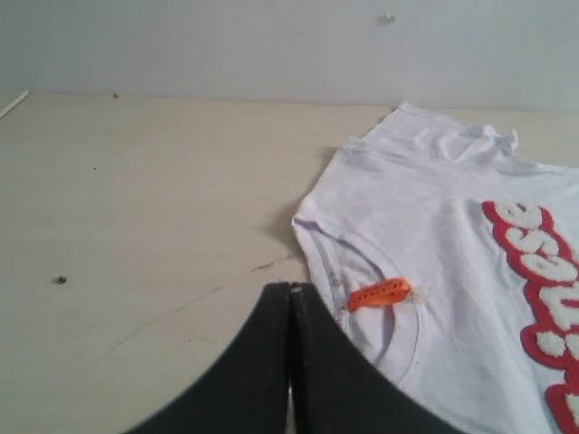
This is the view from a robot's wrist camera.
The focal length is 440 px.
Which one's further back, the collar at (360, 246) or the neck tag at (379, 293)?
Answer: the collar
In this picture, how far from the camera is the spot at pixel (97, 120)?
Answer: 59.6 centimetres
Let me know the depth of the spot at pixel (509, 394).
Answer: 29.1 centimetres
